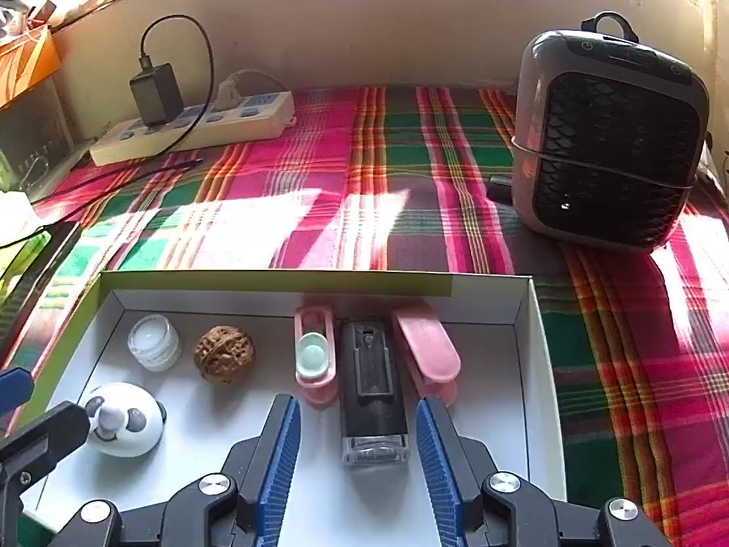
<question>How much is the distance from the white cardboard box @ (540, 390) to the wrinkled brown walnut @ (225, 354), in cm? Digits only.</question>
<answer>13.8</answer>
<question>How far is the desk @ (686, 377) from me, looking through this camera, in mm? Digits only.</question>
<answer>164</answer>
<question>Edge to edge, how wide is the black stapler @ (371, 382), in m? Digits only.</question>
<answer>0.024</answer>
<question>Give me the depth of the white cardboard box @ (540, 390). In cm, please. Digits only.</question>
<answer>14.9</answer>
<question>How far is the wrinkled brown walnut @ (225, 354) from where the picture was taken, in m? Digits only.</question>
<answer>0.179</answer>
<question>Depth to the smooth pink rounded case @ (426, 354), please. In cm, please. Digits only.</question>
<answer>16.5</answer>
